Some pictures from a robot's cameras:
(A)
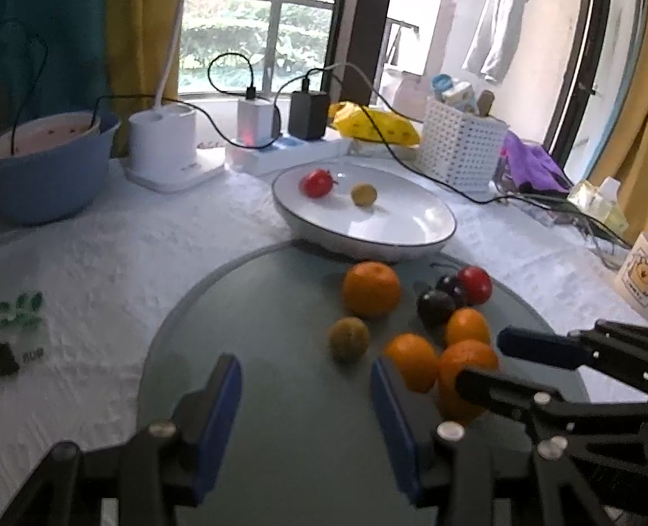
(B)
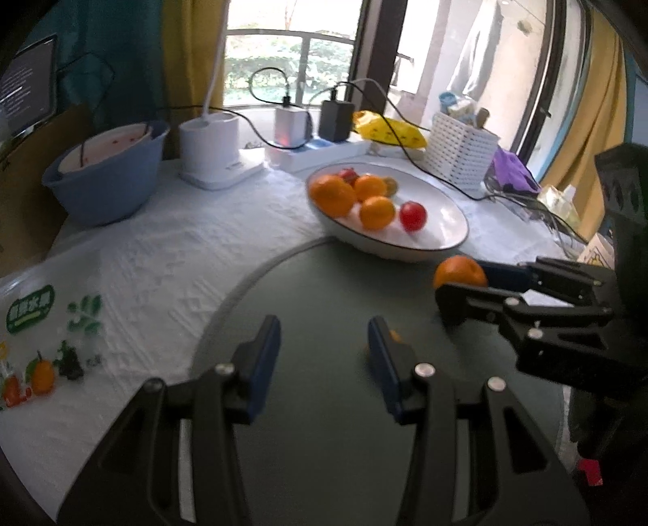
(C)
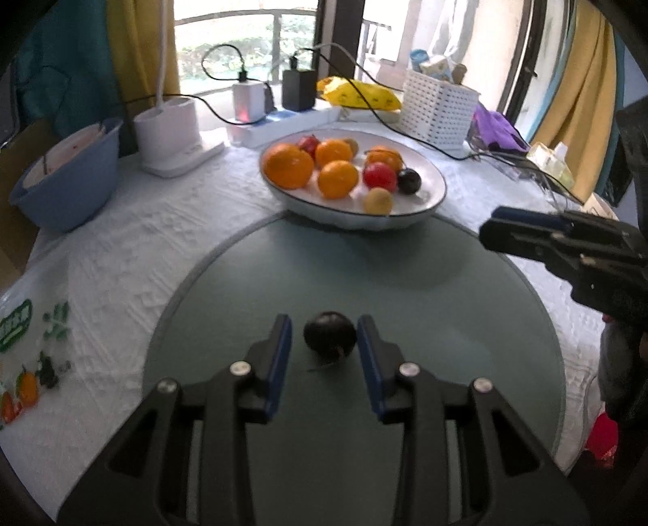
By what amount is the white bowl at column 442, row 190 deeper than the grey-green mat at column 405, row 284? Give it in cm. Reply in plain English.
Around 3.0 centimetres deeper.
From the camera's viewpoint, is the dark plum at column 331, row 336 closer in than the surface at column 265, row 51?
Yes.
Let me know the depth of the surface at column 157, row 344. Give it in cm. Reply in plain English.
Roughly 12.1 centimetres from the viewpoint.
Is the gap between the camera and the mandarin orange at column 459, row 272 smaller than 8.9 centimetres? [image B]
No.
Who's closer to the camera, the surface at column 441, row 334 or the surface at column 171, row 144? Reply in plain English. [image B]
Should be the surface at column 441, row 334.
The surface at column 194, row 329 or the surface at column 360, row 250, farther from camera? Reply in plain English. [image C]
The surface at column 360, row 250 is deeper.
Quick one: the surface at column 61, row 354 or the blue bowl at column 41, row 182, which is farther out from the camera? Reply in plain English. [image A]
The blue bowl at column 41, row 182, it's more distant.
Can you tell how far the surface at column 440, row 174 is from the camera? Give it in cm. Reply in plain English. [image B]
I'd estimate 37.4 centimetres.
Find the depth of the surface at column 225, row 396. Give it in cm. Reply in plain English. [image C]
The depth is 6.3 centimetres.
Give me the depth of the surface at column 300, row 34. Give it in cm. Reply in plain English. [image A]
It's about 169.4 centimetres away.
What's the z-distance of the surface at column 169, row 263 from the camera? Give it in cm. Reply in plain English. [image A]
Around 24.4 centimetres.
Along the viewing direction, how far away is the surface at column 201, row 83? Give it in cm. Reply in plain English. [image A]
I'd estimate 166.0 centimetres.
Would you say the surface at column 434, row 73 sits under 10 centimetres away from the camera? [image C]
No.
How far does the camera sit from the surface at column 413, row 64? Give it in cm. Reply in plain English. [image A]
Roughly 197.3 centimetres.
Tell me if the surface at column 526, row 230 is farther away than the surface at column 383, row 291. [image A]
Yes.
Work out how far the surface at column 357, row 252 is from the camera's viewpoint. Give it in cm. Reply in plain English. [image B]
It's roughly 22.0 centimetres from the lens.
